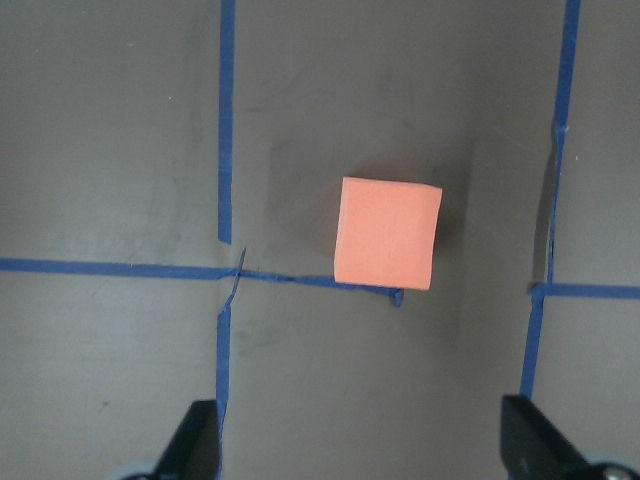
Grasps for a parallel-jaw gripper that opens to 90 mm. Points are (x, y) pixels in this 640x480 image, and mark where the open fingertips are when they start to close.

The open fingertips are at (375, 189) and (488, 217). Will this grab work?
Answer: No

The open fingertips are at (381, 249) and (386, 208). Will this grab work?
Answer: No

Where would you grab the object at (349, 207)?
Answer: [[320, 223], [440, 235]]

